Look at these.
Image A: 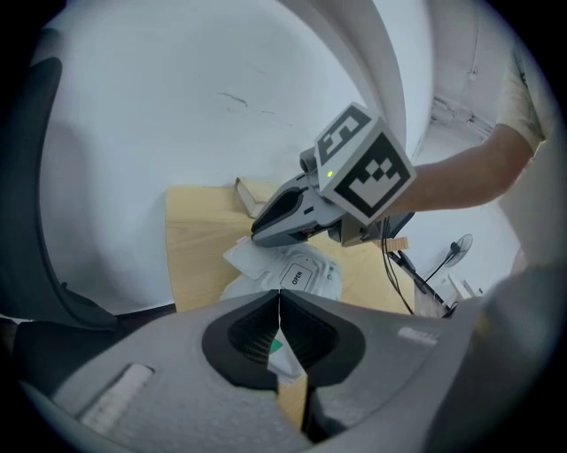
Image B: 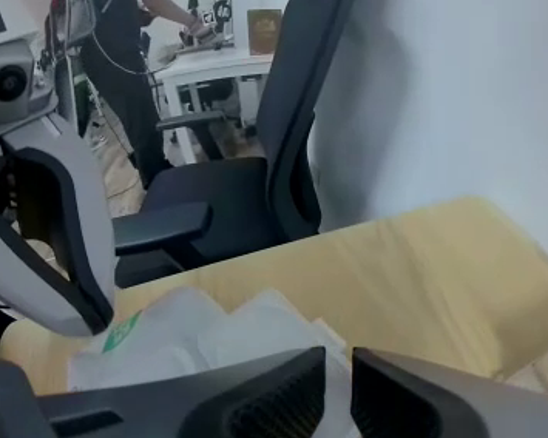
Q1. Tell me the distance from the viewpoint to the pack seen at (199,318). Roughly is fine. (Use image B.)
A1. 0.14 meters

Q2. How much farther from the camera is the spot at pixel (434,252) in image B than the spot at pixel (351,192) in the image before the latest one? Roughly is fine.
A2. 0.09 meters

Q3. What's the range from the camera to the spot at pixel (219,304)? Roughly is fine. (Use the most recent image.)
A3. 0.18 meters

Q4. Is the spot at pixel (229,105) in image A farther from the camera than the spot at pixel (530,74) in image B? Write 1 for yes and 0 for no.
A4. 1

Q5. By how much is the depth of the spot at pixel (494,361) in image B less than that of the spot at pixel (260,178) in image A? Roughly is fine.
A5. 0.36 meters

